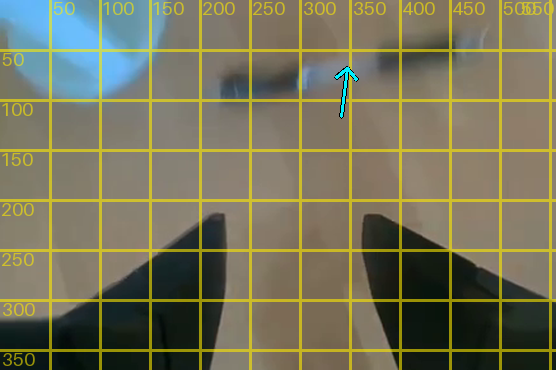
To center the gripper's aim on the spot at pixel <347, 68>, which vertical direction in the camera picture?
up
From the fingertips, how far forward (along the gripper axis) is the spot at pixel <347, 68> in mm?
about 128 mm
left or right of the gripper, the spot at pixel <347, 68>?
right
